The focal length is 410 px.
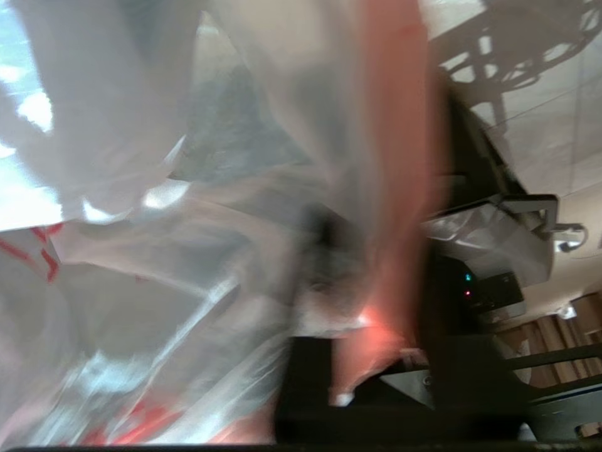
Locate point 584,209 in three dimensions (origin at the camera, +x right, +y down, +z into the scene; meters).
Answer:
(0.929, -0.055, 1.243)

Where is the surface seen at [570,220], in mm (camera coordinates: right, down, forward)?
(930, -21, 1314)

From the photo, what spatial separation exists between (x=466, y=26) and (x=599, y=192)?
939 millimetres

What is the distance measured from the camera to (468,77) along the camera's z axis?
0.582 meters

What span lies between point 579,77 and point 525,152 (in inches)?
8.48

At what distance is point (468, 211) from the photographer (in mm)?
416

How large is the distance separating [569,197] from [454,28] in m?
0.873

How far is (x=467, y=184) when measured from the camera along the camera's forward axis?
1.387 ft

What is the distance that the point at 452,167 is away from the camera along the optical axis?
17.07 inches

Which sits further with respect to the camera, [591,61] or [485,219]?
[591,61]

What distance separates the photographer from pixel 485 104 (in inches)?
25.61

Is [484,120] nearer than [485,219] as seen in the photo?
No

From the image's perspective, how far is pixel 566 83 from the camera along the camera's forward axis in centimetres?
63.3

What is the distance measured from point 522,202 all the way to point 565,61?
28.7 cm

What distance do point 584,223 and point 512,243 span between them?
112.4 cm

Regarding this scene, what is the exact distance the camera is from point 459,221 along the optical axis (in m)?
0.423

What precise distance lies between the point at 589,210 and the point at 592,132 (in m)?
0.588

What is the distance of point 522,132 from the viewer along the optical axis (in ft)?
2.464

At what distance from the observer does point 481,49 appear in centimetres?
53.6

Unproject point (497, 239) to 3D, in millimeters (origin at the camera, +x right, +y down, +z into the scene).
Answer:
(253, 17, 499)
